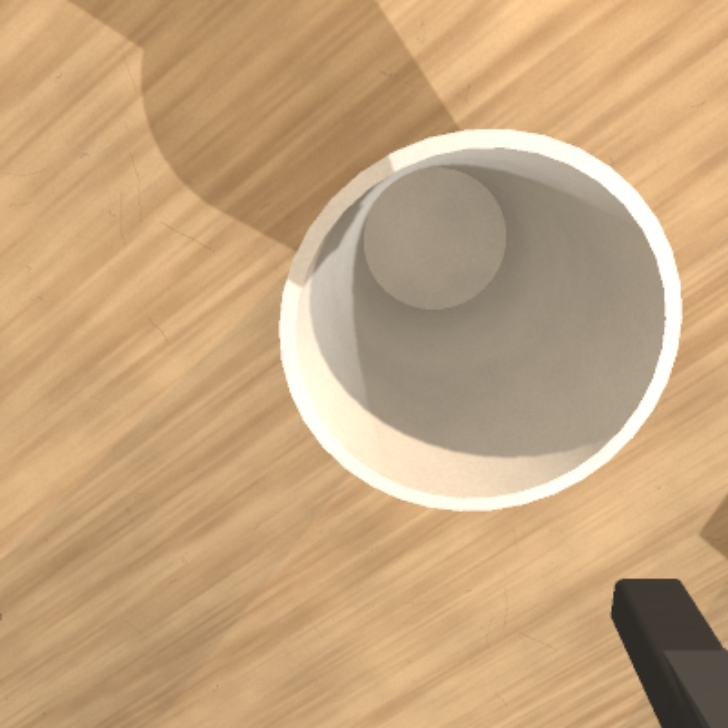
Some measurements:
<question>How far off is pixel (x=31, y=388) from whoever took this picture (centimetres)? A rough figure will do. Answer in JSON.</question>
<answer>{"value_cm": 23}</answer>
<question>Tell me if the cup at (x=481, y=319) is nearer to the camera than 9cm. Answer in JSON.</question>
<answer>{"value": false}</answer>
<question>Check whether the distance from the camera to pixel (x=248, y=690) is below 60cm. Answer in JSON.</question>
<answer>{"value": true}</answer>
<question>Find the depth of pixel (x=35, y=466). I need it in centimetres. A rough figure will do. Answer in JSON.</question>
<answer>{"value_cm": 25}</answer>
